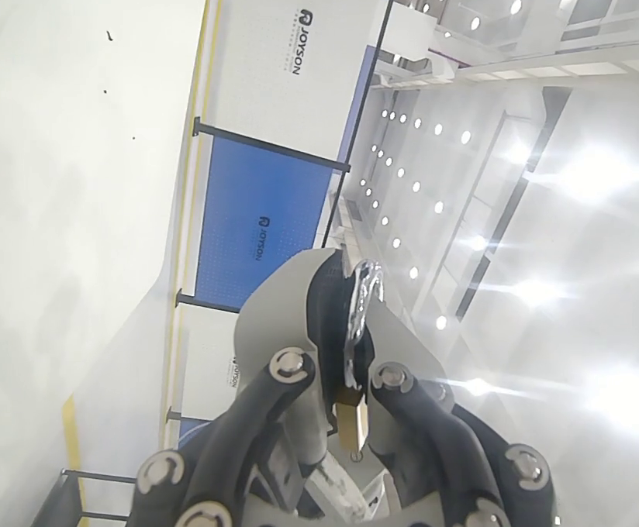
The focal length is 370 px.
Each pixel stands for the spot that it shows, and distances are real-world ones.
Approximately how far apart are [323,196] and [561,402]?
3.594m

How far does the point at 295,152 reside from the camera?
118.00 inches

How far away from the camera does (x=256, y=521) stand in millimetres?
62

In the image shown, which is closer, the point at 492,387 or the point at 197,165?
the point at 197,165

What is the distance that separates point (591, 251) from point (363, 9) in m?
3.476

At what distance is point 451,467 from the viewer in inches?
2.62

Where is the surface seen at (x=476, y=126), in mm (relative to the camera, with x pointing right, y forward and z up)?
(2385, 5548, 2091)

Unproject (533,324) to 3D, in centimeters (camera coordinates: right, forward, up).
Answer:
(267.5, 433.8, -75.1)

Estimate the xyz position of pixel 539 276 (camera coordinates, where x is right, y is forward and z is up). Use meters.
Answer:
(2.759, 4.395, -0.150)

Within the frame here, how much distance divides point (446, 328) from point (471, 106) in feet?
11.424

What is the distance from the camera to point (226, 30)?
8.605 ft

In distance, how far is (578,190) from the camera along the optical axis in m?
4.140

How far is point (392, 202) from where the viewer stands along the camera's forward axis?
7.114 meters

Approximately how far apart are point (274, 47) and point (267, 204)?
1.160 meters

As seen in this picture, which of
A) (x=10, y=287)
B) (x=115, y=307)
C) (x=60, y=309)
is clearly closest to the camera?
(x=10, y=287)

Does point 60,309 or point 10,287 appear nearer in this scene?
point 10,287

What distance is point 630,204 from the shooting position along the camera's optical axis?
3.649 m

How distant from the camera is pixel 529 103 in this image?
189.57 inches

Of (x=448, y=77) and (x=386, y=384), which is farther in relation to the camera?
(x=448, y=77)

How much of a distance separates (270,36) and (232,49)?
0.279m

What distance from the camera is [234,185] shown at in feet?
10.393

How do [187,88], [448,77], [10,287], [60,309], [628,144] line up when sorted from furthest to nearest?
[448,77]
[628,144]
[187,88]
[60,309]
[10,287]

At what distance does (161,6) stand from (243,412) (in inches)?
15.61
